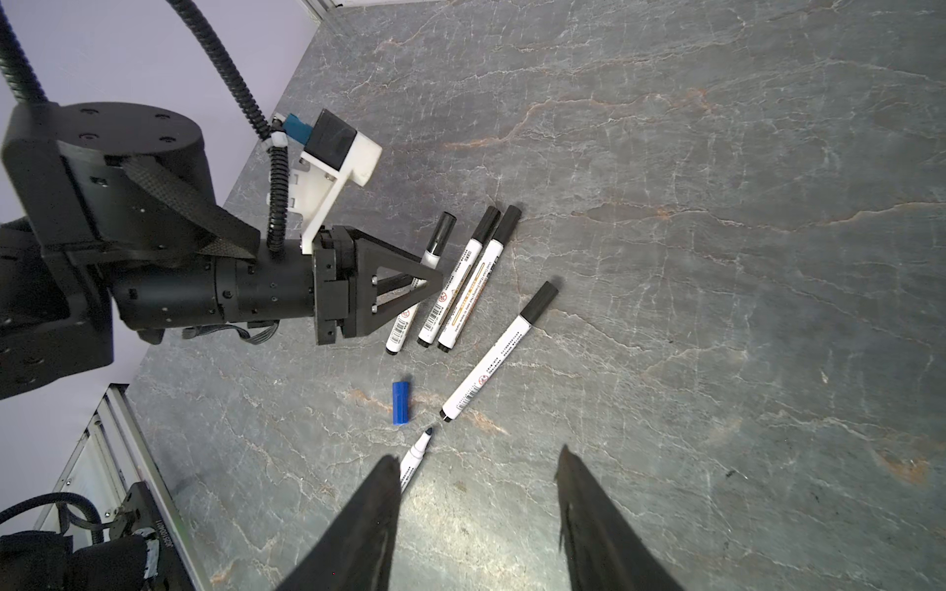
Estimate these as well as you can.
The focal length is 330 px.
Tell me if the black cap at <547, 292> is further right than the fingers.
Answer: Yes
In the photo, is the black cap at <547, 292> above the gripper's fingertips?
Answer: Yes
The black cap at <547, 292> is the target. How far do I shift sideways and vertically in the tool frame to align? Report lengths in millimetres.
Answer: right by 57, down by 36
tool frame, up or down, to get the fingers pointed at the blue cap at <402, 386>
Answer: down
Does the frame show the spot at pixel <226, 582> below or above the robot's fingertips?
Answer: Below
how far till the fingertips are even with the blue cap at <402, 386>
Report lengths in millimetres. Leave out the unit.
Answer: 169
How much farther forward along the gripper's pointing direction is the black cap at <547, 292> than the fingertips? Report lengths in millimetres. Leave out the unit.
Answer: 171
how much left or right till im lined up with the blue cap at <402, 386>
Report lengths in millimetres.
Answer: left by 67
